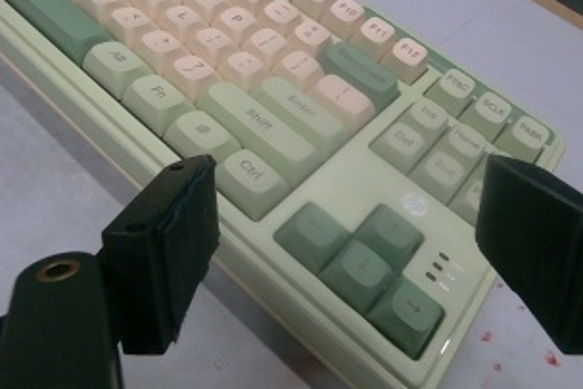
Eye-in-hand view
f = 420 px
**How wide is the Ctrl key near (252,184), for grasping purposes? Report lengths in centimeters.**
2 cm

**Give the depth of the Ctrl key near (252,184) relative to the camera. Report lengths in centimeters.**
14 cm

